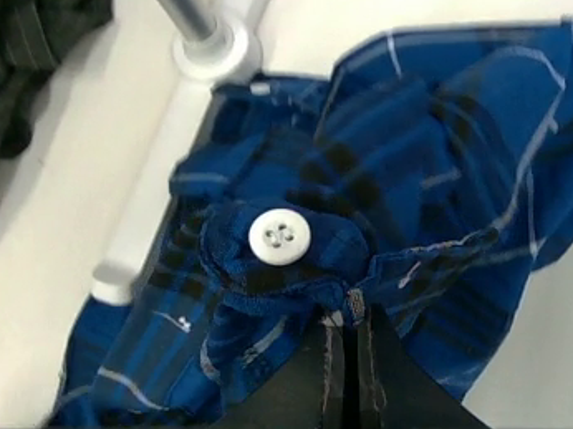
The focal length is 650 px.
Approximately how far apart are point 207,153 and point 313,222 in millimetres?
301

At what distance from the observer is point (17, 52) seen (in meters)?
0.460

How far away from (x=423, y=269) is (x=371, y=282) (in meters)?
0.015

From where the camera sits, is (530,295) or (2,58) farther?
(2,58)

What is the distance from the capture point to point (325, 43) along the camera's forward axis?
0.471 metres

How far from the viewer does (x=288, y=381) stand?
0.097m

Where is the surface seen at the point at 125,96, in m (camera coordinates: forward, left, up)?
(0.489, 0.116, 0.085)

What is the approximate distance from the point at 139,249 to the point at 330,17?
0.213 metres

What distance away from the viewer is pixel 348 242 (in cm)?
13.1

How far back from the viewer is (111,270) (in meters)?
0.433

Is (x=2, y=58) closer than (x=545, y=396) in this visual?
No

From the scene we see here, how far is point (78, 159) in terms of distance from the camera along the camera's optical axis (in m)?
0.481

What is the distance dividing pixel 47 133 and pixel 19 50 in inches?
2.40

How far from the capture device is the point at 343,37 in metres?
0.469

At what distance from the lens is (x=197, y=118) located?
45.1 centimetres

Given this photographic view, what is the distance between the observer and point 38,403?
0.439 m

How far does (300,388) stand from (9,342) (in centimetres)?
41.0

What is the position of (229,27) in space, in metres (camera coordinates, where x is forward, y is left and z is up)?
(0.450, 0.038, 0.127)

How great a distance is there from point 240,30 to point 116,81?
0.104 meters

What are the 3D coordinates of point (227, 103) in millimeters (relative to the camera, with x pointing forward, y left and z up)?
(452, 39, 75)
